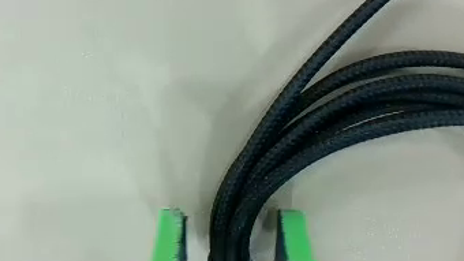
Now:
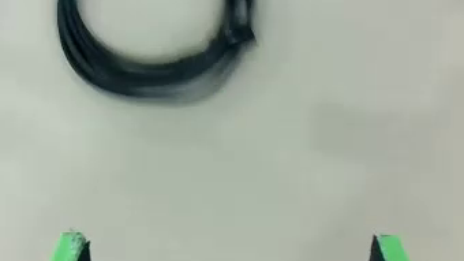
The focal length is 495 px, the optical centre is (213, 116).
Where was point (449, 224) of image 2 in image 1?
out of view
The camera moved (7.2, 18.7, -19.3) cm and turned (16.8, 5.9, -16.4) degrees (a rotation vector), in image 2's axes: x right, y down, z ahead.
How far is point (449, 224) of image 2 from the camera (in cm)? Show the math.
Match in image 1: out of view, so can't triangulate
Depth ~ 33.6 cm
